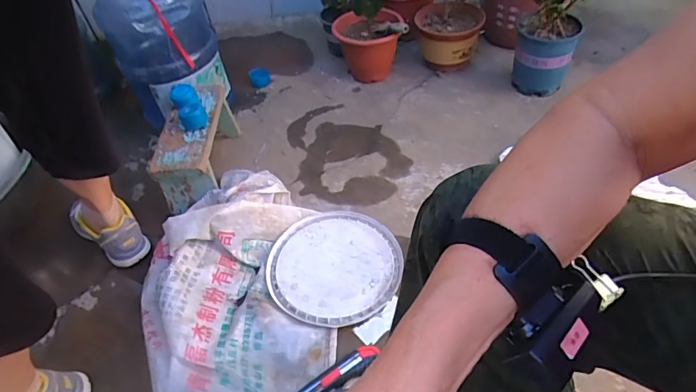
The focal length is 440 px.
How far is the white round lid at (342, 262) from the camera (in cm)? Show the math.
Endpoints: (265, 269), (403, 269)
Actual size ~ 26.9 cm
Size in pixels = 403 - 265 = 138 px
Distance from the camera = focal length * actual size / size in pixels = 440 * 26.9 / 138 = 85.8 cm
